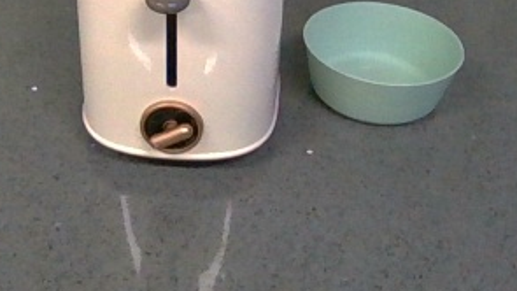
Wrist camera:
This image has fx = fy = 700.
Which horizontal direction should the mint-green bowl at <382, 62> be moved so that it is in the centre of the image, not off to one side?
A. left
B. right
A.
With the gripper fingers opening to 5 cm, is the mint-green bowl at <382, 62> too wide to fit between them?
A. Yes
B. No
A.
